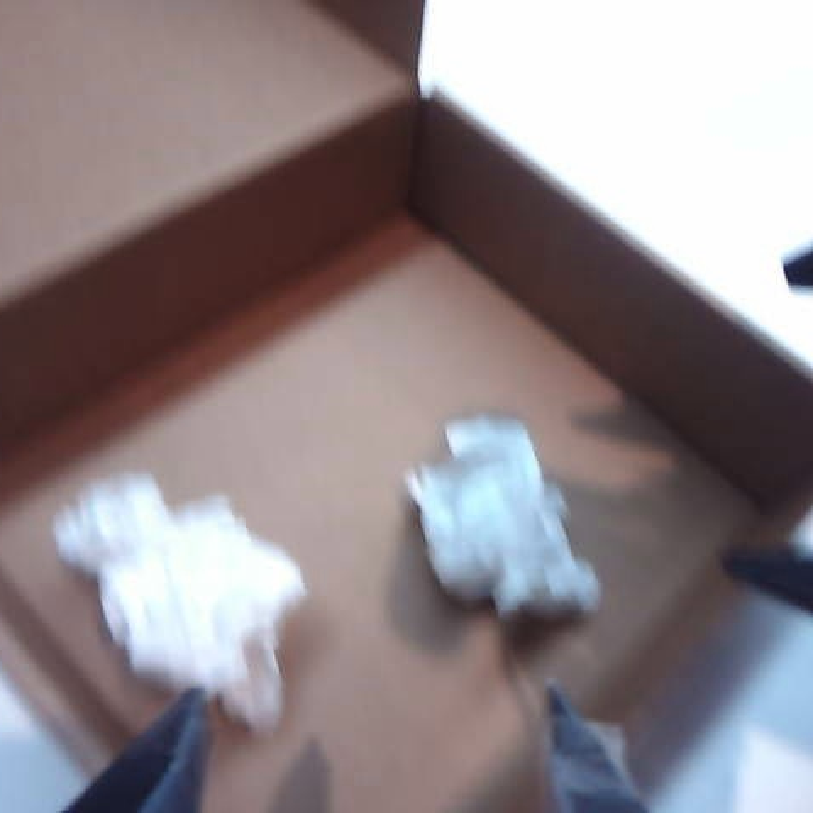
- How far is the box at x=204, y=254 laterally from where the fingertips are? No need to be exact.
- 3 inches left
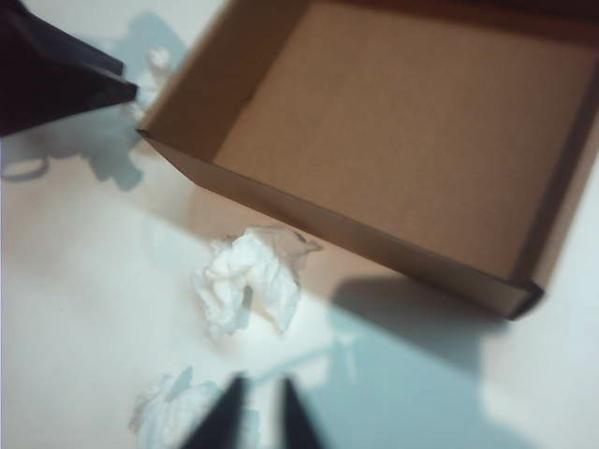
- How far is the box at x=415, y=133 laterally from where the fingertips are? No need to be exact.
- 3 inches right
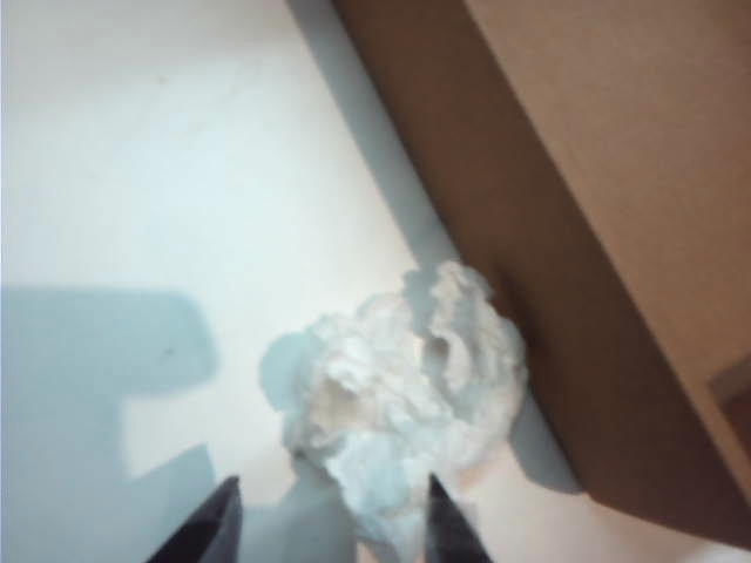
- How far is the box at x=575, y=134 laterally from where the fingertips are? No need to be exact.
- 3 inches right
